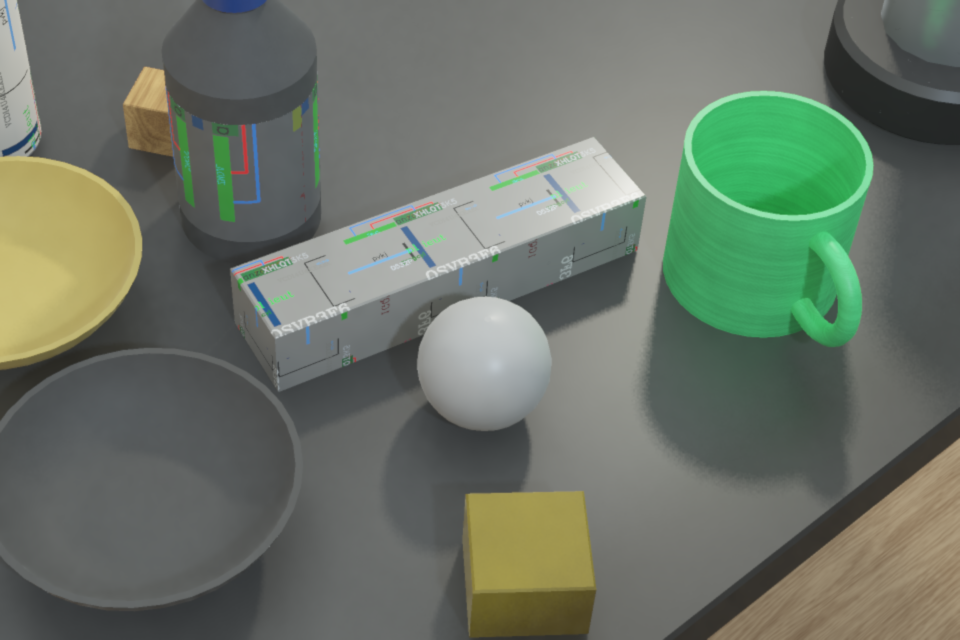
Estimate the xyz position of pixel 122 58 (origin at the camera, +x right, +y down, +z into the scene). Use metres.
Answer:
(-0.185, -0.135, 0.892)

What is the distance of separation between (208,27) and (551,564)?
0.265 meters

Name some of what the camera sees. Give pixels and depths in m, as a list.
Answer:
- mug [764,252]: 0.744 m
- box [434,260]: 0.756 m

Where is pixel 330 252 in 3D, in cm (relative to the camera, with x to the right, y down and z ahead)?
(-6.6, -3.0, 75.6)

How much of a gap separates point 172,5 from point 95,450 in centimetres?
30.3

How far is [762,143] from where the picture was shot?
0.803 metres

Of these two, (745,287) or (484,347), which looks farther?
(745,287)

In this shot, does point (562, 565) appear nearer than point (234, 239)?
Yes

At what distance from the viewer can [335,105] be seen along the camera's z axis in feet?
2.874

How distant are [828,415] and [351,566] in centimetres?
22.2

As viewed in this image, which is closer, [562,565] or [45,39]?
[562,565]

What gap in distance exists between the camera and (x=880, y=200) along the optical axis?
84.9cm

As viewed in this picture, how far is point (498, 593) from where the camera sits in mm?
650

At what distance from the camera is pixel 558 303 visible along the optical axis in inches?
31.22

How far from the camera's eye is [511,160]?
85.5 cm

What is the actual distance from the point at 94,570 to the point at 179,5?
1.185ft

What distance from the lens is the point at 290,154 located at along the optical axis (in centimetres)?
76.0

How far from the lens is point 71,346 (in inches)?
28.82
